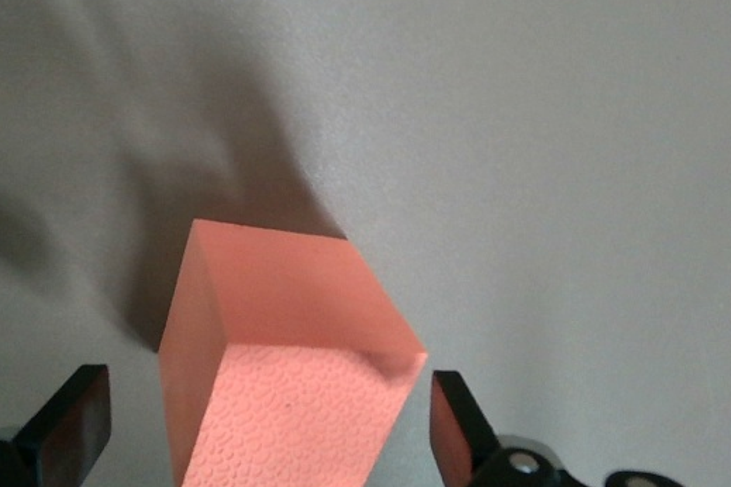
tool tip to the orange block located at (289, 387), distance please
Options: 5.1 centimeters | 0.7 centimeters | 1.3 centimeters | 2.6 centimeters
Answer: 2.6 centimeters
